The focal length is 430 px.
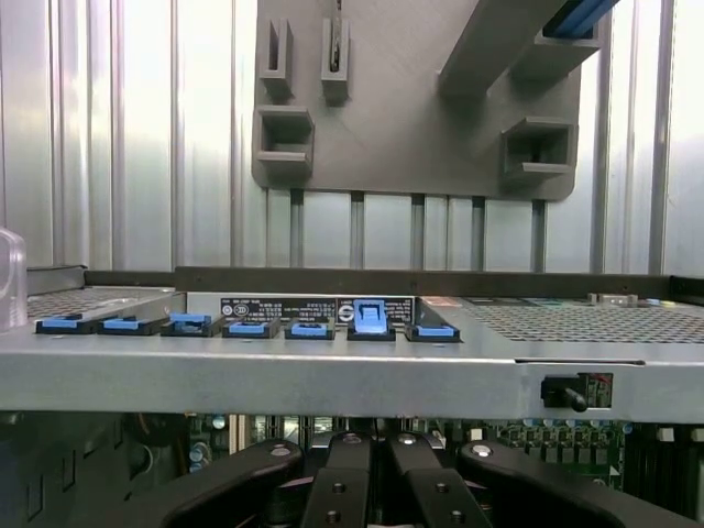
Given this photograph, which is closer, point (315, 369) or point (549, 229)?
point (315, 369)

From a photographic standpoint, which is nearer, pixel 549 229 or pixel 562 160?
pixel 562 160

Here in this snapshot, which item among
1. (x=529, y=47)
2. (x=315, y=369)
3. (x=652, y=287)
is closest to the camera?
(x=315, y=369)

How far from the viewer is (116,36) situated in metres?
0.28

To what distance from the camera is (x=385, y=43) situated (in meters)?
0.27

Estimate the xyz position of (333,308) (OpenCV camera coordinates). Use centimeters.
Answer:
(-1.1, 2.4, 26.9)

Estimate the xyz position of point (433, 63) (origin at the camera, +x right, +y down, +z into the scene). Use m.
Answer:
(0.053, -0.131, 0.275)

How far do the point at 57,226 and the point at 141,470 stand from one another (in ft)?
0.54

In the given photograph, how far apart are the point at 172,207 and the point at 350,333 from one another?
7.53 inches

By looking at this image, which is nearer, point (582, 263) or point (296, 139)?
point (296, 139)

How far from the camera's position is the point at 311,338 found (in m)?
0.14

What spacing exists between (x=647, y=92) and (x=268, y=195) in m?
0.26

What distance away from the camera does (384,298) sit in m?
0.27

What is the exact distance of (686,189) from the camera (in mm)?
284

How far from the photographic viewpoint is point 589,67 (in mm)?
282

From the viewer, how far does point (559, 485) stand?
8.8 centimetres

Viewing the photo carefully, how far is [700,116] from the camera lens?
0.28 meters

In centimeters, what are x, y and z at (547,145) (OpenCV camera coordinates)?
(11.7, -7.4, 25.7)

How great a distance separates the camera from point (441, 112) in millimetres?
277

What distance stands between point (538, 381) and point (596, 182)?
0.22 m

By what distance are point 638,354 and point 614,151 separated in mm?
209

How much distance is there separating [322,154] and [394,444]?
0.21 m

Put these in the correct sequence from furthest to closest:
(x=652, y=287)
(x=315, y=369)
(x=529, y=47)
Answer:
(x=652, y=287), (x=529, y=47), (x=315, y=369)
